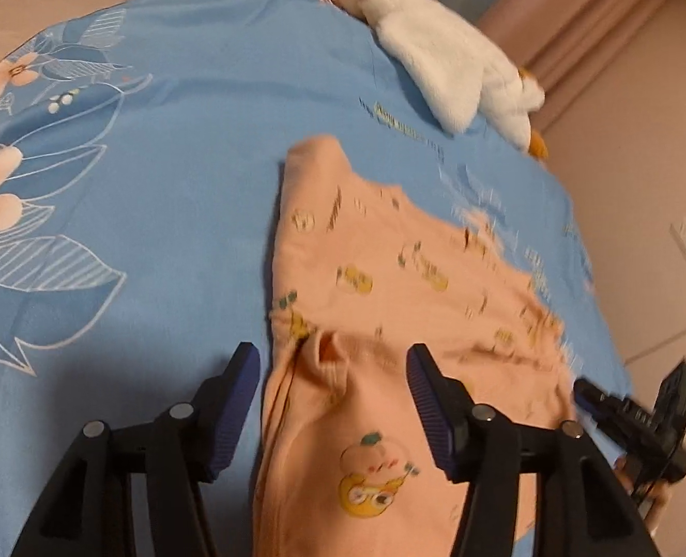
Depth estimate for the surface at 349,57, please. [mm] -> 429 millimetres
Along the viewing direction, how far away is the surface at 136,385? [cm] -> 10.8 centimetres
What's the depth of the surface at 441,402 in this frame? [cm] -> 8.4 centimetres
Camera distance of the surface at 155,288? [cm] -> 13.6 centimetres
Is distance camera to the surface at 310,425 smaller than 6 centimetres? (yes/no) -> no
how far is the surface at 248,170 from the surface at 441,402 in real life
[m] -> 0.195 metres
